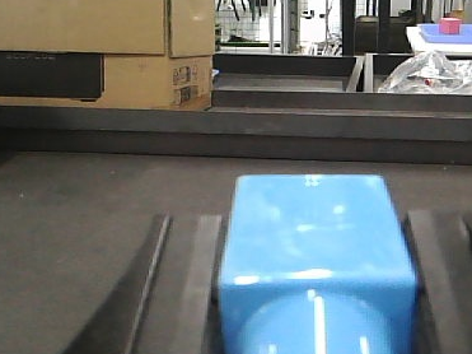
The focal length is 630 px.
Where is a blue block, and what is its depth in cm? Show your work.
Location: (318, 279)
Endpoints: (219, 294), (415, 294)
Size in the image = 415 − 219 = 196 px
Physical size ≈ 2.7 cm
Depth = focal length × physical size / size in the image = 630 × 2.7 / 196 = 8.7 cm
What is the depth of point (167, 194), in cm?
86.2
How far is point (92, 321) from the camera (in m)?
0.09
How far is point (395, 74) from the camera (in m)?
1.66
